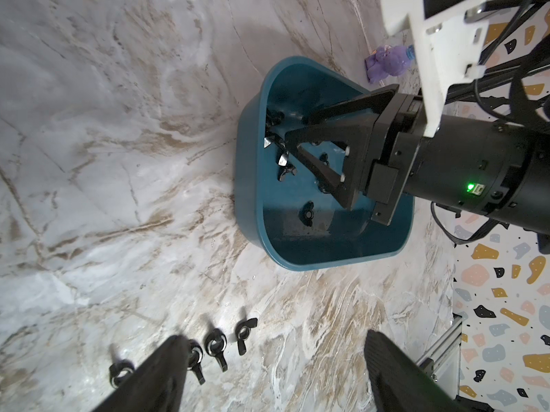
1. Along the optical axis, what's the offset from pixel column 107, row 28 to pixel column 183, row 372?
about -78 millimeters
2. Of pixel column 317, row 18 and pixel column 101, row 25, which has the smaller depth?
pixel column 101, row 25
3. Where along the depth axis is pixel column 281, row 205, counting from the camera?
about 253 millimeters
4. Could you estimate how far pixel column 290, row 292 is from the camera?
about 268 millimeters
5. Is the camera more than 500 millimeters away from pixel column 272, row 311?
no
